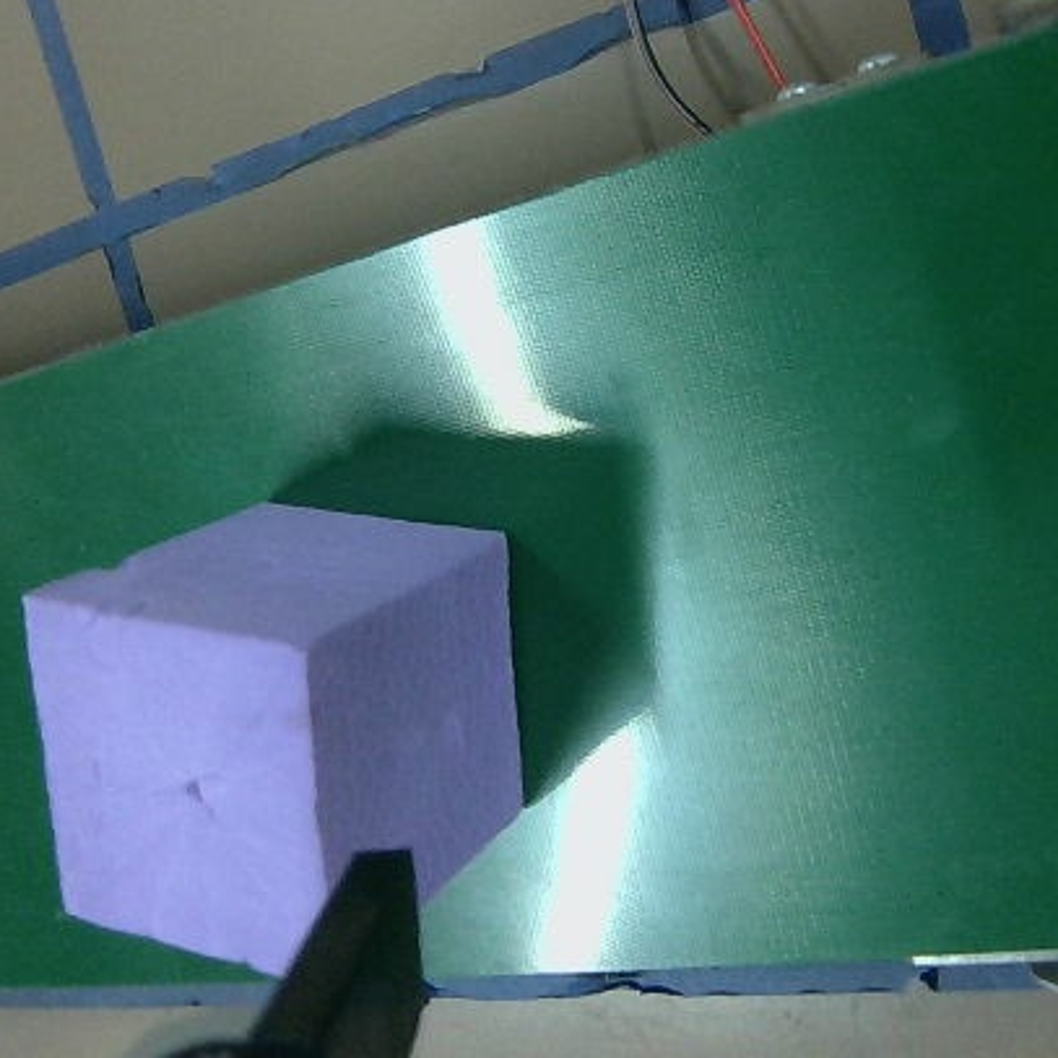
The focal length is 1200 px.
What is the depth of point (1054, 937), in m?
0.21
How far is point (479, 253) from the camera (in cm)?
22.3
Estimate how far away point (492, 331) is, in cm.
22.5
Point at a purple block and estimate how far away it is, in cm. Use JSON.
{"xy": [271, 760], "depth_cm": 18.9}
